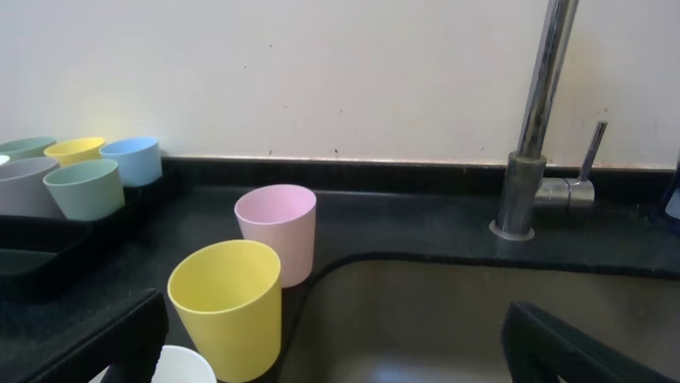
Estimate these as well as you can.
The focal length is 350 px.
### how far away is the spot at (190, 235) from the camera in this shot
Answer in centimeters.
43.2 cm

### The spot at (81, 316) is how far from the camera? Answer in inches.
12.6 in

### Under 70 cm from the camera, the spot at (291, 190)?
yes

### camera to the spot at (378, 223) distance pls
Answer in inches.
17.1 in

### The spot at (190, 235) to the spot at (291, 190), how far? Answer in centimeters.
16.8 cm

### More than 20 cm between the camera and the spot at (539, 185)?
yes

